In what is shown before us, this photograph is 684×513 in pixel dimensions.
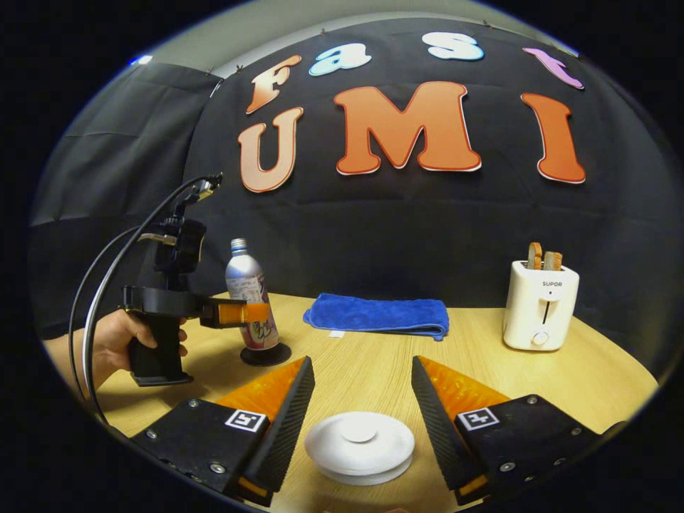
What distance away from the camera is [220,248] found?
0.702 m

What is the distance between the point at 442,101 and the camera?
37.2cm

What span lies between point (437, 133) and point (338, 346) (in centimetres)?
54.6

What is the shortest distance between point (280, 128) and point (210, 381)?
0.741 meters

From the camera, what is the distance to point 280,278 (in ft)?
2.269

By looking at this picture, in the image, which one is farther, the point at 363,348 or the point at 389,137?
the point at 389,137

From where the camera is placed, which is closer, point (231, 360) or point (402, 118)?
point (231, 360)

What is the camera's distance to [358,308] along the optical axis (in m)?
0.498

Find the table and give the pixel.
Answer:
[543, 370]

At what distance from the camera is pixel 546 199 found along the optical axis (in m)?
0.328

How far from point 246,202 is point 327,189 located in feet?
1.009

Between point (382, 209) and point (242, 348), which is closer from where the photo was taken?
point (242, 348)

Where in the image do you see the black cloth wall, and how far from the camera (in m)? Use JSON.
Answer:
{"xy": [400, 228], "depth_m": 0.501}

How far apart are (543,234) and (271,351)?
0.628m

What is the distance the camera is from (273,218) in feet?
2.133

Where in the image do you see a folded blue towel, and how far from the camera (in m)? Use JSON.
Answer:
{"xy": [377, 315], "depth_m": 0.458}

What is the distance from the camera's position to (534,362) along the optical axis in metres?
0.215

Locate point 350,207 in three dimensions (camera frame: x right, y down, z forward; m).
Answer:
(0.021, -0.136, 0.541)

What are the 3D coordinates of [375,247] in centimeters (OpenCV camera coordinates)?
(8.0, -2.5, 53.9)

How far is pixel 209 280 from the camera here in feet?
2.327
